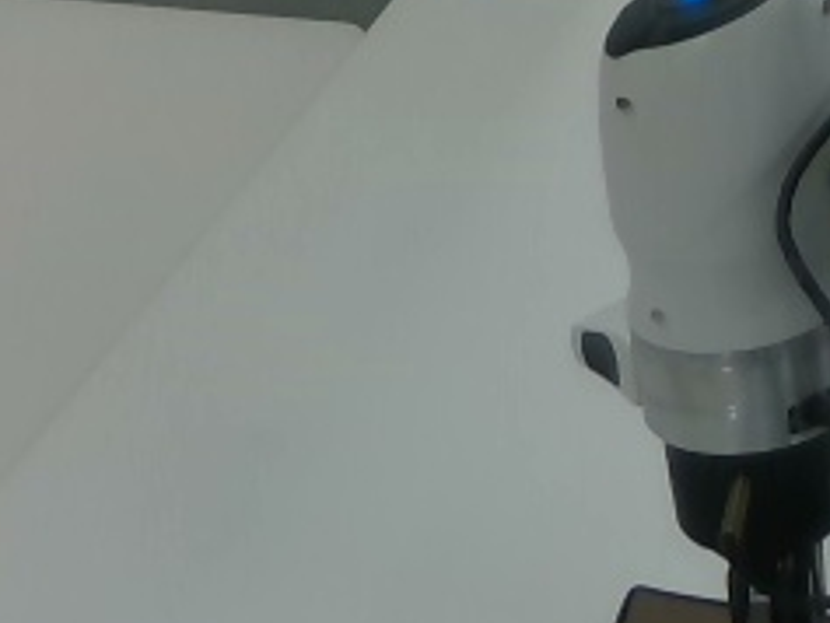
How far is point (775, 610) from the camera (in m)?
0.880
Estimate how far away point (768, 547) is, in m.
0.870
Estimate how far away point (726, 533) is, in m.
0.873
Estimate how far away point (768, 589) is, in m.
0.882
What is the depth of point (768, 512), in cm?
86.1
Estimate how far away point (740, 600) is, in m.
0.884
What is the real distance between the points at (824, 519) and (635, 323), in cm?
11.5
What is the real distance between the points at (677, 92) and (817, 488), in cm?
18.4
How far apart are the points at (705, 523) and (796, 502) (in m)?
0.039
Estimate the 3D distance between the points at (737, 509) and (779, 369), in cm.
7.0
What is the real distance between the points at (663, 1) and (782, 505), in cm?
20.8
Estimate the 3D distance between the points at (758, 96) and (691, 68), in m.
0.026
